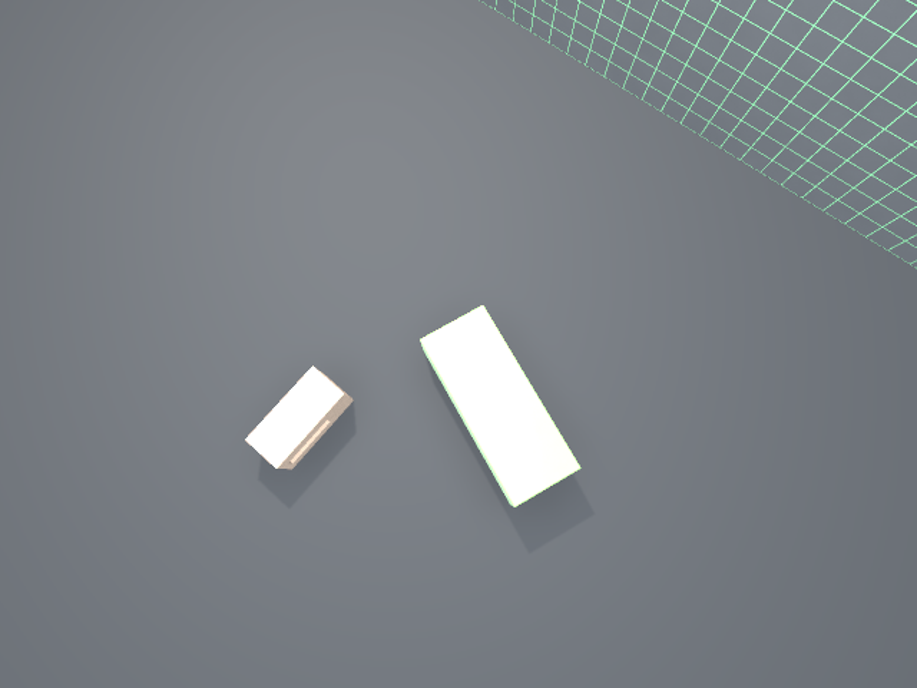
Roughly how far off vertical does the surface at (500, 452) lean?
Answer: around 90 degrees
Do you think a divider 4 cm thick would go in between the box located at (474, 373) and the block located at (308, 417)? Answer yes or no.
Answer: yes
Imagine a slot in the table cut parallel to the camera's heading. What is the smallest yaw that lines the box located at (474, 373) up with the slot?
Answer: around 26 degrees
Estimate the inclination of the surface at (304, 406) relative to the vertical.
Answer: around 90 degrees
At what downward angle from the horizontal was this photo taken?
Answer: around 77 degrees
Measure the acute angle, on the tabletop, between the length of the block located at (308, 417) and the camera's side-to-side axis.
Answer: around 50 degrees
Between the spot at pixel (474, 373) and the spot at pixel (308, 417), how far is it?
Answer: around 14 cm
